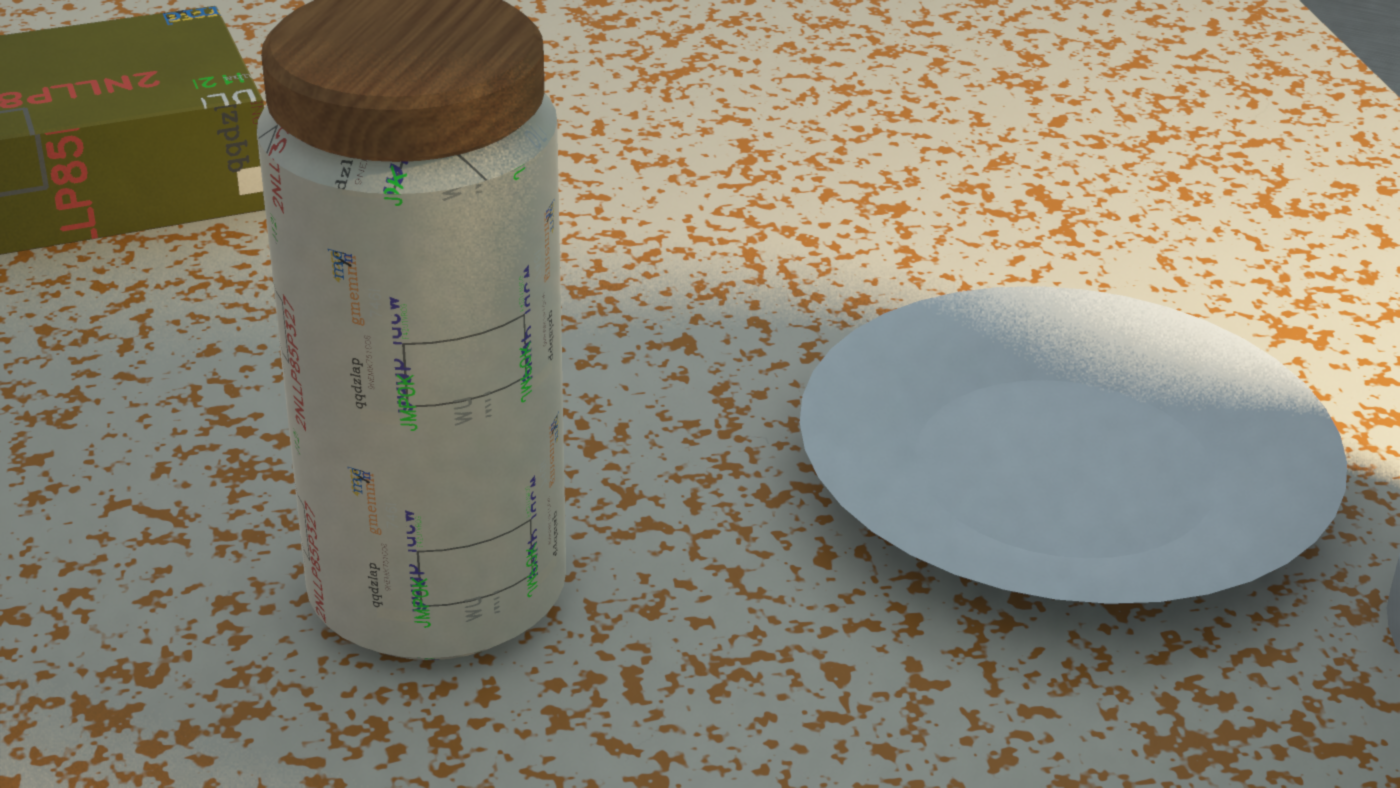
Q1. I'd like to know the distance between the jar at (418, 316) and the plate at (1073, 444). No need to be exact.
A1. about 21cm

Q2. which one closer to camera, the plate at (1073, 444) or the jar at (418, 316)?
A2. the jar

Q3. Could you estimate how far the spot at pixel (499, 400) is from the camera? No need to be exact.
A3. about 49cm

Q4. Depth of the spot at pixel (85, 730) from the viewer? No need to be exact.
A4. about 51cm

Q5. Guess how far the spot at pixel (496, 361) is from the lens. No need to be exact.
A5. about 48cm

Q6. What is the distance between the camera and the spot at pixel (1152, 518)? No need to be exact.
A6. about 57cm

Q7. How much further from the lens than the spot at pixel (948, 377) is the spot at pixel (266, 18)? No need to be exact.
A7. about 21cm

